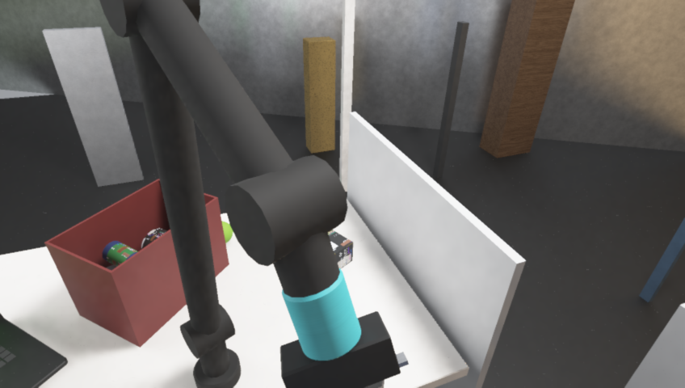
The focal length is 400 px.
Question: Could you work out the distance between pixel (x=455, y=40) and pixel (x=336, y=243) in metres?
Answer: My estimate is 2.07 meters.

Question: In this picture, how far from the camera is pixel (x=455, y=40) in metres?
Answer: Close to 2.62 meters.

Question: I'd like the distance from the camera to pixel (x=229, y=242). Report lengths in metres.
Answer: Roughly 1.18 meters from the viewpoint.

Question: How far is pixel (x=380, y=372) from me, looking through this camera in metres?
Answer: Approximately 0.36 meters.

